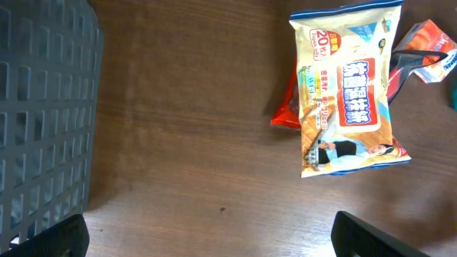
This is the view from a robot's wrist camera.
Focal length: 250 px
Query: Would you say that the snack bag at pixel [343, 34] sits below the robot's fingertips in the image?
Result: No.
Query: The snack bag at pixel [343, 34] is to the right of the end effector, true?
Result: yes
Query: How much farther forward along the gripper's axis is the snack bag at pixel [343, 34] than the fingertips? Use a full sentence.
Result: The forward distance from the fingertips along the tool axis to the snack bag at pixel [343, 34] is 253 millimetres.
